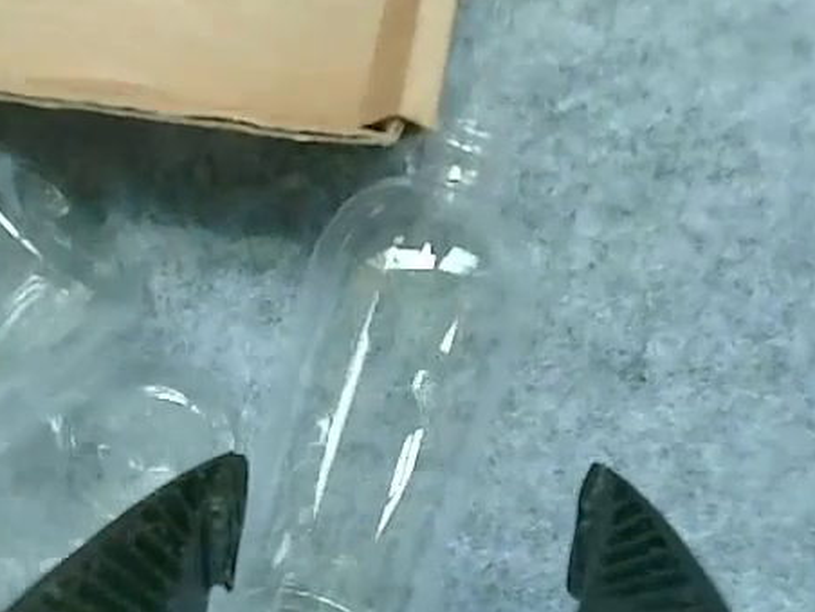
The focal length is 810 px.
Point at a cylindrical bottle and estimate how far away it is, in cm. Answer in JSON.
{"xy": [413, 318], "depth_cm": 17.0}
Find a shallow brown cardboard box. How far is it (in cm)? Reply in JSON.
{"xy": [289, 15], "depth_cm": 16.0}
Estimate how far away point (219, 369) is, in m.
0.174
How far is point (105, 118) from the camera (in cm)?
16.6
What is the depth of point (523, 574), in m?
0.180
